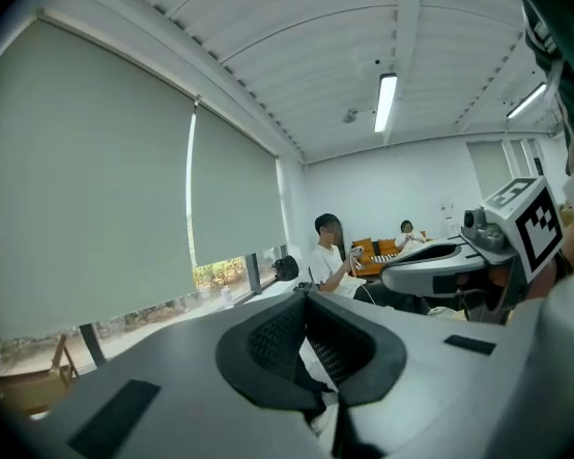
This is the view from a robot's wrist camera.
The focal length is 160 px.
From where the picture was taken, pixel (380, 102) is about 1.47m away.
Between pixel (309, 242) and pixel (283, 138), the one lying at greater depth is pixel (309, 242).
The distance separating pixel (260, 119) and pixel (283, 138) is roughly 0.73m.
From the viewpoint of this photo, pixel (344, 284) is 1.24m away.
The depth of pixel (354, 210) is 3.58m.
